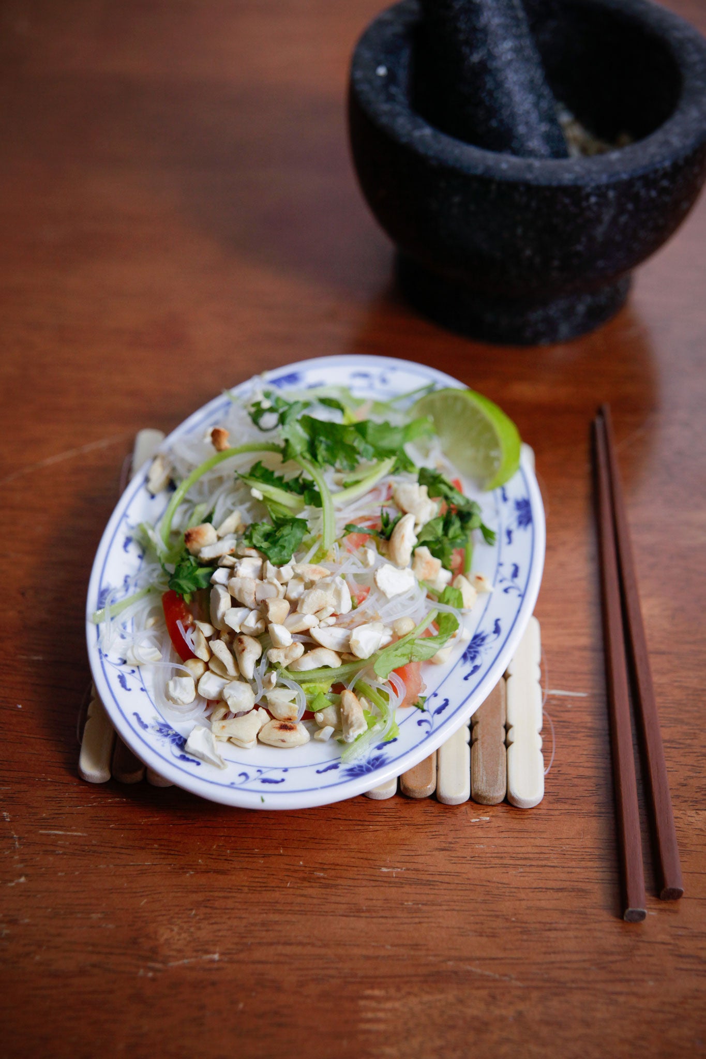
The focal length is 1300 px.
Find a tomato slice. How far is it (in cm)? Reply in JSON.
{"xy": [171, 619], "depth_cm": 47.0}
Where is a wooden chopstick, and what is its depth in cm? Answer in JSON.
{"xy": [618, 696], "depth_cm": 48.2}
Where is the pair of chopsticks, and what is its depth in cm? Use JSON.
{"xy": [618, 689], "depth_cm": 48.4}
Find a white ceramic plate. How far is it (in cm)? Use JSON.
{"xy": [315, 756], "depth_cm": 43.7}
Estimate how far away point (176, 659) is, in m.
0.469
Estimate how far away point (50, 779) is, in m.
0.464
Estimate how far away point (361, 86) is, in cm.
56.0
